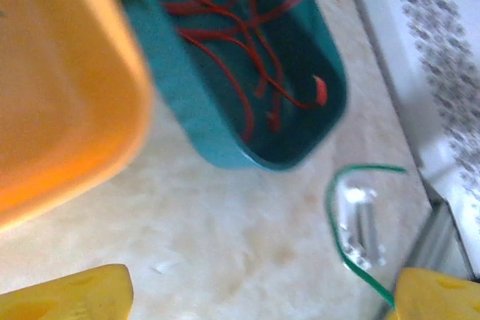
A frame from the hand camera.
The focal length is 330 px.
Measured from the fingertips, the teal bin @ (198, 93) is 13.4 cm away.
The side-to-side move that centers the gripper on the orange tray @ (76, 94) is 11.4 cm to the left.
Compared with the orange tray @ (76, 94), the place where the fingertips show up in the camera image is lower.
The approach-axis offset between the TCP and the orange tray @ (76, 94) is 12.7 cm.
